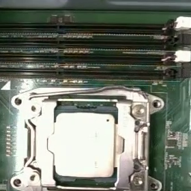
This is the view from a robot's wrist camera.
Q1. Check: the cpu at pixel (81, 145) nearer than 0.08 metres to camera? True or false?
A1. False

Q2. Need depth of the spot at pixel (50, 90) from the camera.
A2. Roughly 18.4 centimetres

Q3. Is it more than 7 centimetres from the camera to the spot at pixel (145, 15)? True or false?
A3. True

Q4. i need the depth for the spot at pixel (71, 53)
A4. Roughly 18.5 centimetres

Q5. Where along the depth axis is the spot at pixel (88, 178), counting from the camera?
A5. Roughly 17.7 centimetres

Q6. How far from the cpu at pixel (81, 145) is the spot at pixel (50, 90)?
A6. Roughly 4.3 centimetres

